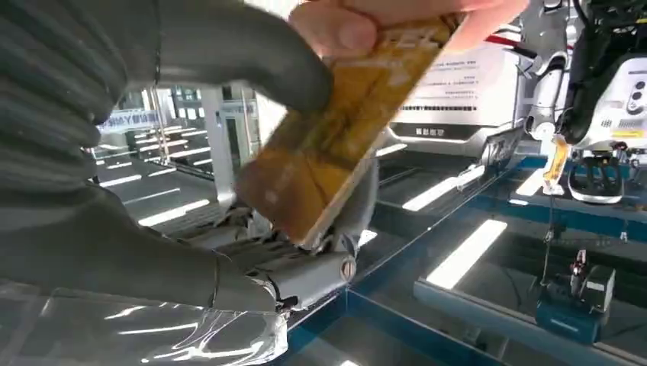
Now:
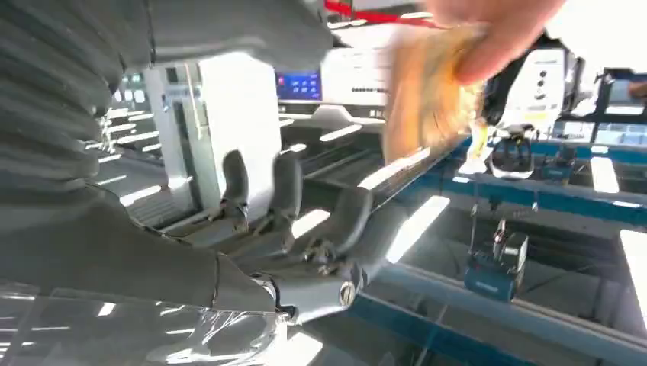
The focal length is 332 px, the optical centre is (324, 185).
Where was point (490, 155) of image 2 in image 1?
[567, 176]
